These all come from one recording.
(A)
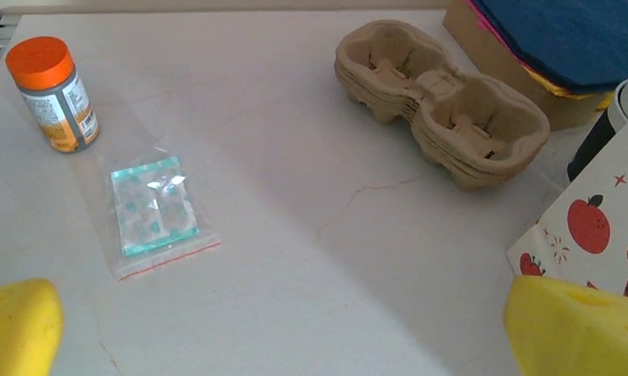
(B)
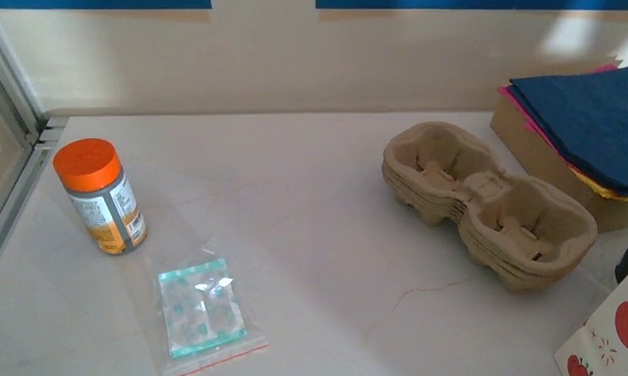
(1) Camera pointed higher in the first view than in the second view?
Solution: no
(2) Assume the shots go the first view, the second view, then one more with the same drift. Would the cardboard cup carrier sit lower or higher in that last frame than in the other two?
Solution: lower
